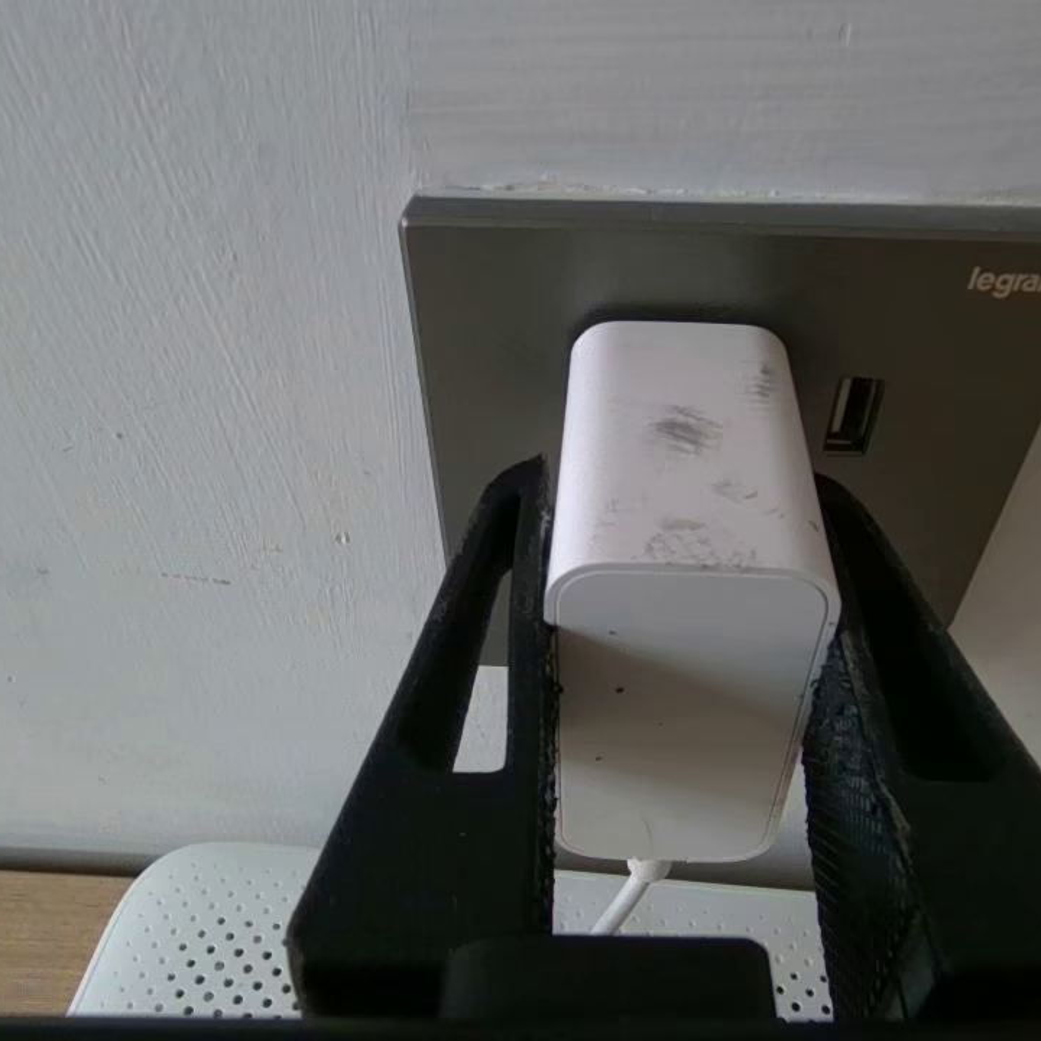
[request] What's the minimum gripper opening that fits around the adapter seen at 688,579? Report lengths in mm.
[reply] 30 mm.
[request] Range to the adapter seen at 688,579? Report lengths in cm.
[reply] 9.3 cm.
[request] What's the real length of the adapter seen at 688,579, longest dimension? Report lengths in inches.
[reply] 2.8 in.
